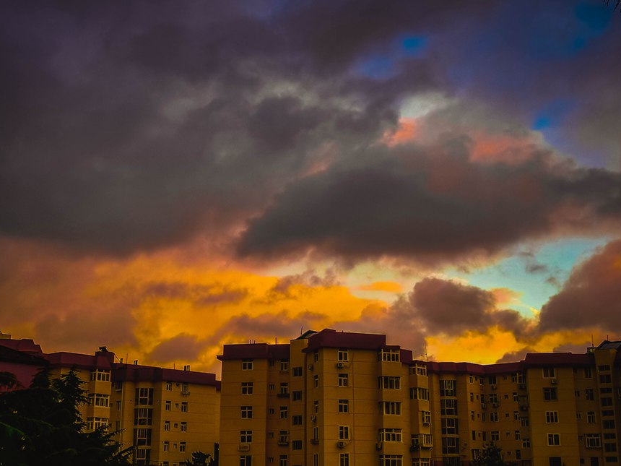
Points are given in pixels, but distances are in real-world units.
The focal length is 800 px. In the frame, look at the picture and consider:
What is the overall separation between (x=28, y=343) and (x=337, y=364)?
101 feet

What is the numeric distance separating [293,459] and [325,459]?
636cm

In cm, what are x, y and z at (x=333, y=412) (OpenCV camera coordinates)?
(201, 1544, 6895)

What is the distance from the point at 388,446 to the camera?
68.8 metres

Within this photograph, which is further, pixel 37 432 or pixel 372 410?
pixel 372 410

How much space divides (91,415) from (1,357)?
38796mm

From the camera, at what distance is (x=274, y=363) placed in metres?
78.5

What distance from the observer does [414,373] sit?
74.4 metres

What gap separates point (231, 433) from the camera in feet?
251

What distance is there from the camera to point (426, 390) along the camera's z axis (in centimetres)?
7531

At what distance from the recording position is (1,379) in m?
22.4

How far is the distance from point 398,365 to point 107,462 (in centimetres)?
4539

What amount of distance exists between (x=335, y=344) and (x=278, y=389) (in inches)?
411

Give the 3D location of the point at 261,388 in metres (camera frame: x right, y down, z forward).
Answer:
(-4.77, 14.97, 77.41)

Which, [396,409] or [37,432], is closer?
[37,432]

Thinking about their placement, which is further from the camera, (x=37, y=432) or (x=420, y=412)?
(x=420, y=412)

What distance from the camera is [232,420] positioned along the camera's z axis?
253 feet

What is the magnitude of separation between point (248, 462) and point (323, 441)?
11.3 m

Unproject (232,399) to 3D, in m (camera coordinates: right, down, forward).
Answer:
(-7.58, 16.15, 77.71)

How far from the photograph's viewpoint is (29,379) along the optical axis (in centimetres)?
4694

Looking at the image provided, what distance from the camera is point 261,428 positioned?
76.4m
